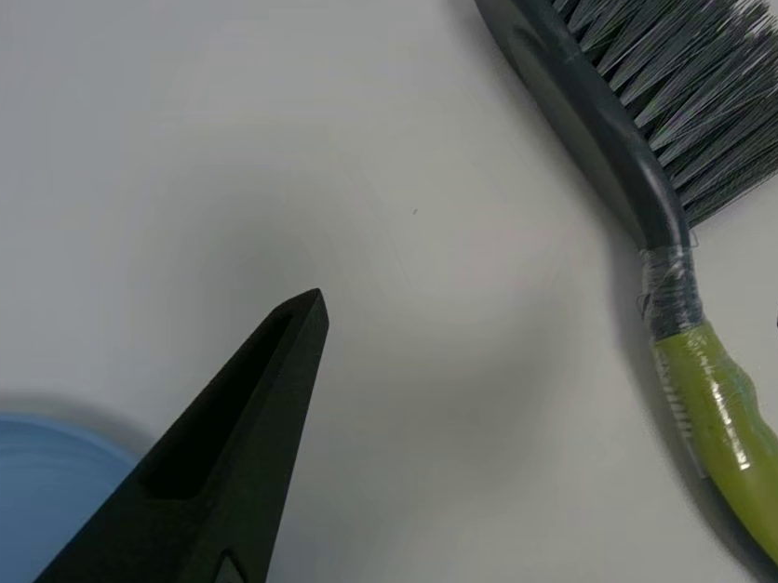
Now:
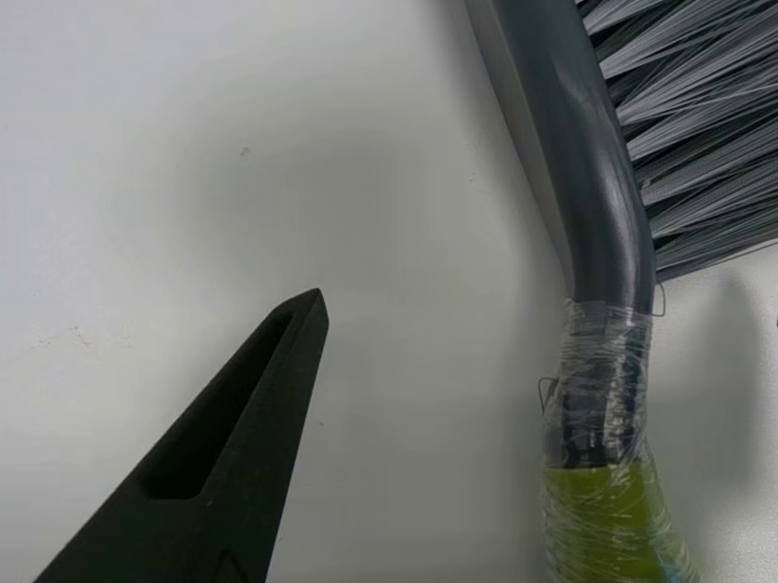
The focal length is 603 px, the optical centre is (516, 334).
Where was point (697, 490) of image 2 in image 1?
[737, 346]
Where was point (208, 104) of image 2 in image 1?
[381, 187]
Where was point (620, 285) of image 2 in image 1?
[670, 236]
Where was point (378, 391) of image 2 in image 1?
[535, 334]
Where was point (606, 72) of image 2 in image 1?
[638, 123]
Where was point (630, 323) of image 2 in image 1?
[681, 253]
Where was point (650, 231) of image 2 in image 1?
[680, 203]
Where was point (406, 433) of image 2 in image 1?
[558, 354]
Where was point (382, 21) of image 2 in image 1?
[474, 110]
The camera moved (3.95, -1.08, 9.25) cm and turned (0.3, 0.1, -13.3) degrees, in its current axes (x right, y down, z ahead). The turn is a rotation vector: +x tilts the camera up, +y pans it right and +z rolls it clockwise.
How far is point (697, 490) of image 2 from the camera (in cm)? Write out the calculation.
In image 1: (737, 346)
Lens distortion: small
With the camera's turn undone = (737, 346) rotated by (-0.3, -0.1, 13.3) degrees = (727, 400)
Disparity in y = 400 - 490 = -90 px
Pixels from centre = 400 - 334 = 66 px
Depth = (focal length * move down - pixels from centre * move ahead) / disparity = (603 * (-1.08) - 66 * 9.25) / (-90) = (-651.24 - 610.5) / (-90) = -1261.74 / (-90) = 14.0 cm
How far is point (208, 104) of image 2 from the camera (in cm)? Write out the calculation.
In image 1: (381, 187)
Lens distortion: small
With the camera's turn undone = (381, 187) rotated by (-0.3, -0.1, 13.3) degrees = (417, 163)
Disparity in x = 417 - 208 = 209 px
Pixels from centre = 417 - 516 = -99 px
Depth = (focal length * move right - pixels from centre * move ahead) / disparity = (603 * 3.95 - (-99) * 9.25) / 209 = (2381.85 - (-915.75)) / 209 = 3297.6 / 209 = 15.8 cm
